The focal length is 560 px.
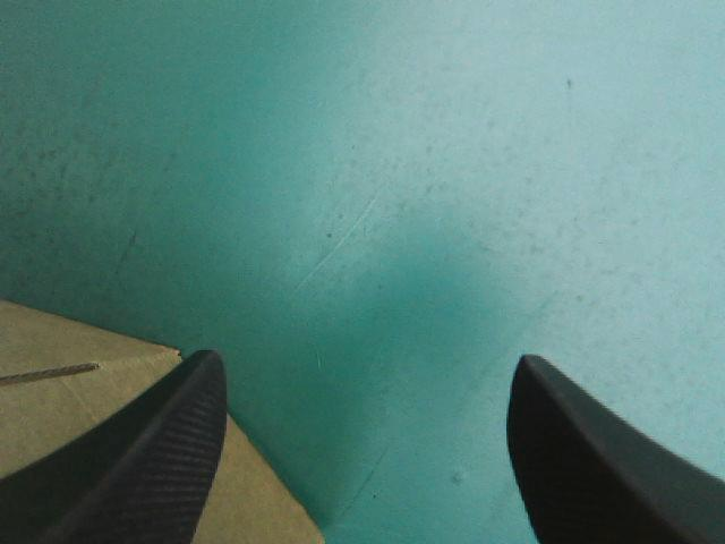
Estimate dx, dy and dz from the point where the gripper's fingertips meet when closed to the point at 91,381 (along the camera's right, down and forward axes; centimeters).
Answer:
(-9.0, 1.3, 6.4)

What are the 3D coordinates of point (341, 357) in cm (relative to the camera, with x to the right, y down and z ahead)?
(-0.8, 4.9, 24.4)

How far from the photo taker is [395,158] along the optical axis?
23.9cm

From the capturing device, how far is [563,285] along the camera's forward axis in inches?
9.14

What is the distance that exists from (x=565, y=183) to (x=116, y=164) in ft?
0.645

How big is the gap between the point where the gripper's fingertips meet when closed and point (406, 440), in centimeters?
13.0

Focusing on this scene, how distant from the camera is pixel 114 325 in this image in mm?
257

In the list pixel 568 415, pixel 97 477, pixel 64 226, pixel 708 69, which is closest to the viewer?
pixel 97 477

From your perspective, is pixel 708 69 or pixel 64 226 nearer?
pixel 708 69

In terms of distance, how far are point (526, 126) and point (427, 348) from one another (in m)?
0.102

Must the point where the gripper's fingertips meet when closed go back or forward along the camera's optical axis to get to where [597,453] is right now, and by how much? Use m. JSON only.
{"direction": "back", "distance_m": 0.040}

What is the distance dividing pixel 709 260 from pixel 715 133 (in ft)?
0.166

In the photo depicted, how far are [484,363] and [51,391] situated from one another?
160 mm

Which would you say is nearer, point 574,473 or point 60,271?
point 574,473

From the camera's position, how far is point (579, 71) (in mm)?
230

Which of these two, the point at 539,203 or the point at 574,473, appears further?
the point at 539,203

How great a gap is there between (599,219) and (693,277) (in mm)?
43

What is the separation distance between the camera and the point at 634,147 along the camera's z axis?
228mm

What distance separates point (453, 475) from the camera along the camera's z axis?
0.239 m

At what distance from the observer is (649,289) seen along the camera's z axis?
228 millimetres

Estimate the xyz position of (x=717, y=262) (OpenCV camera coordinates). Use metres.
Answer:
(0.142, 0.007, 0.225)

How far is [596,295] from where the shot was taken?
0.757 feet

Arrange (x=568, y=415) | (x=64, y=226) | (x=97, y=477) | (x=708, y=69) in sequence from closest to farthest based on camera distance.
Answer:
(x=97, y=477) < (x=568, y=415) < (x=708, y=69) < (x=64, y=226)

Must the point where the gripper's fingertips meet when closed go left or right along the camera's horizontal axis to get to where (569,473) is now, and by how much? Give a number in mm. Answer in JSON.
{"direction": "right", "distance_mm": 33}

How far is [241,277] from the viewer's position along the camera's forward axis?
0.817 ft

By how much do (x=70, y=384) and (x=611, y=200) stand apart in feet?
0.687

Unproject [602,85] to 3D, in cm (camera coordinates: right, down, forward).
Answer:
(9.8, -6.5, 22.9)
